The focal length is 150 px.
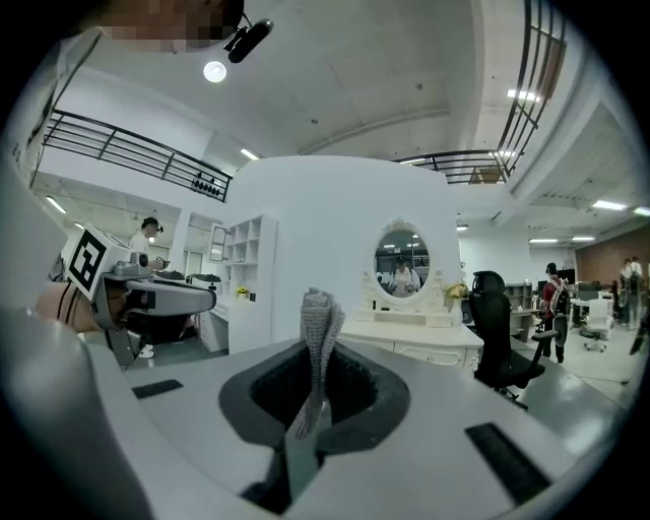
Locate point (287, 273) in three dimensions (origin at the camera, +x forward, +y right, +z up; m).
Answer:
(1.811, -0.406, -0.129)

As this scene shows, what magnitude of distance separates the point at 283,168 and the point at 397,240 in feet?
6.777

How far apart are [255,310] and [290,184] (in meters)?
1.745

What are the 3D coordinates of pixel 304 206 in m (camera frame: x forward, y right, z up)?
(1.830, -0.219, 0.695)

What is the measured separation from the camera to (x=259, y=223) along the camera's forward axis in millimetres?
1911

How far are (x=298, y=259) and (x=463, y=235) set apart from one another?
12.636ft

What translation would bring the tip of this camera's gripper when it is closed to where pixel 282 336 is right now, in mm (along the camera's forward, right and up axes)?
(1620, -463, -837)

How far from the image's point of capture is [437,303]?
3.194 feet

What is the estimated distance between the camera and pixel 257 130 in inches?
140.32

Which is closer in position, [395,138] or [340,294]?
[340,294]

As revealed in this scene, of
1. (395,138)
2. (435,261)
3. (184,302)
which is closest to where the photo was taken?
(184,302)

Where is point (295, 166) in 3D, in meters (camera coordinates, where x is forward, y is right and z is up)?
(2.068, -0.402, 1.452)

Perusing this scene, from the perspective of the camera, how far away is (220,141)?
10.762 feet

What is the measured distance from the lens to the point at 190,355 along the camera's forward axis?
138.3cm

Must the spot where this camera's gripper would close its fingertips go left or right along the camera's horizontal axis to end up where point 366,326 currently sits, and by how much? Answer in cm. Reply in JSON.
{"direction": "right", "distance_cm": 30.9}

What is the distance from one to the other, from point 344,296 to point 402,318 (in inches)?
21.40

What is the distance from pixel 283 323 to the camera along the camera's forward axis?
174.8cm

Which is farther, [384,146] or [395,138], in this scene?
[384,146]

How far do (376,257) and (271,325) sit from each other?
1.514 meters

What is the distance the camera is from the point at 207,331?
66.60 inches

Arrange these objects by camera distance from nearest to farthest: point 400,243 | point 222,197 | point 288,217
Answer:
point 400,243 < point 288,217 < point 222,197

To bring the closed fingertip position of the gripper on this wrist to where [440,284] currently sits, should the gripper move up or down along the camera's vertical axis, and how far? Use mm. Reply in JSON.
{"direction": "down", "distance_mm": 111}

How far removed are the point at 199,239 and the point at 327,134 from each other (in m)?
4.947

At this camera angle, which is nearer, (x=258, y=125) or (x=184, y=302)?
(x=184, y=302)

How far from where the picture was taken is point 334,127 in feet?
12.691

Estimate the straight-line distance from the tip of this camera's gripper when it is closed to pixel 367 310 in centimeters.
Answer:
115.6

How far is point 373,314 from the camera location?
1117 millimetres
